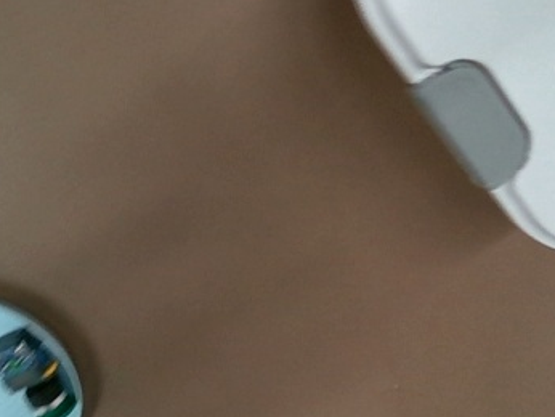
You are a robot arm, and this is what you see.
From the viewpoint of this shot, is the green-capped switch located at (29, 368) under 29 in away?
yep

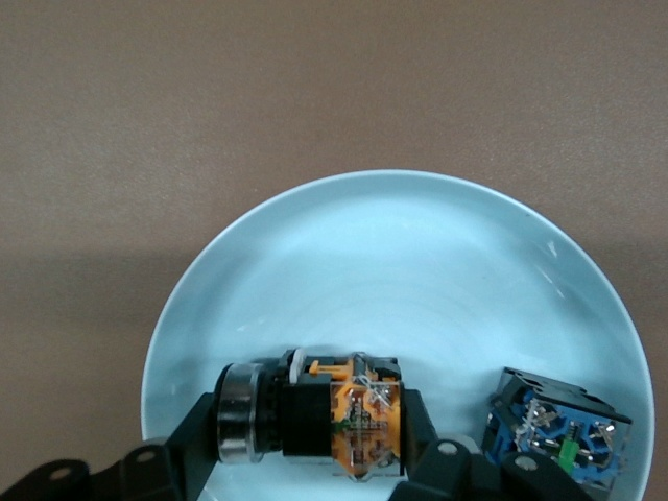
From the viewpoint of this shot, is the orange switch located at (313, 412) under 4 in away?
nope

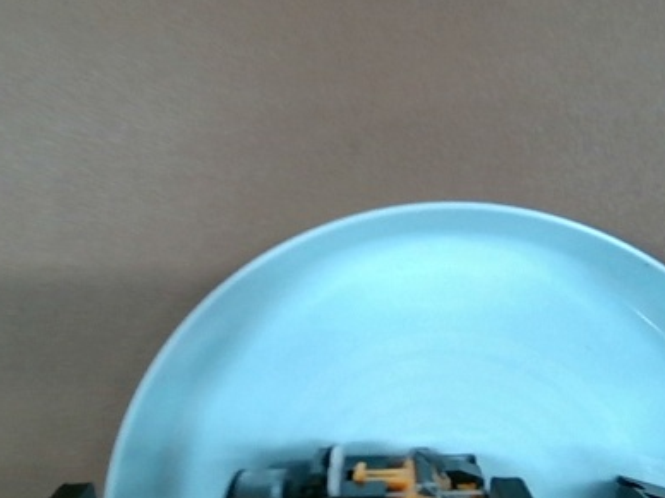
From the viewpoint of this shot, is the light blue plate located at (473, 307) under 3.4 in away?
nope

